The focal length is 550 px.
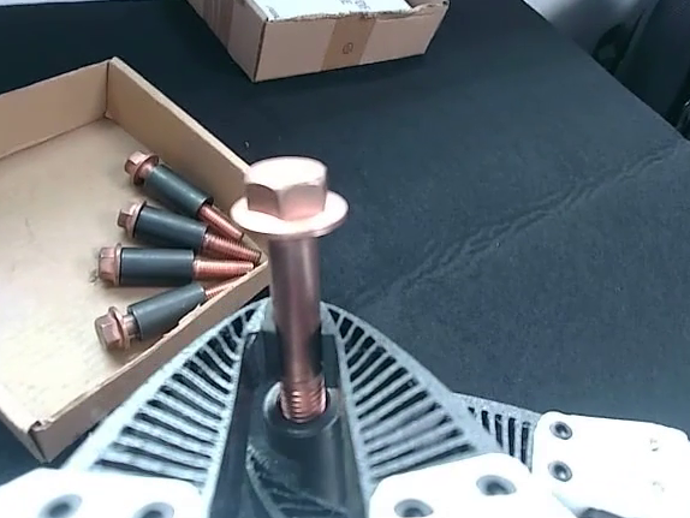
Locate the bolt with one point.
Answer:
(292, 261)

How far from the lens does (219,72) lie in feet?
1.307

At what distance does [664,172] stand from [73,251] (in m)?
0.528

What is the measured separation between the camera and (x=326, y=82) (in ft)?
1.430

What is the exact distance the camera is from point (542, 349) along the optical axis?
0.349 metres

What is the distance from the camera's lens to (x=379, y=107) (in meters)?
0.441

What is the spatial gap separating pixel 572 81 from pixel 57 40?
1.638ft

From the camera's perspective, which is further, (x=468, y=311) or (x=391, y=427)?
(x=468, y=311)

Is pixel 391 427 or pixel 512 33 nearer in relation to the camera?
pixel 391 427

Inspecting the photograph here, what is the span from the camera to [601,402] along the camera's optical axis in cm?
33.9

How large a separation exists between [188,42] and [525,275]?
301 millimetres

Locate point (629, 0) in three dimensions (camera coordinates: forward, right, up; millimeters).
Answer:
(813, 428, 389)

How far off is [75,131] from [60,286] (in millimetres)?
103

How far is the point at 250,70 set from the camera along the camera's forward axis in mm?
393

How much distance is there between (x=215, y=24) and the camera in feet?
1.319

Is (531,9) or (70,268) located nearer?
(70,268)

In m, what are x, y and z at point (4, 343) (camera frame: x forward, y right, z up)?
(0.229, -0.142, -0.035)

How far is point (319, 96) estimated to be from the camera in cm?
42.3
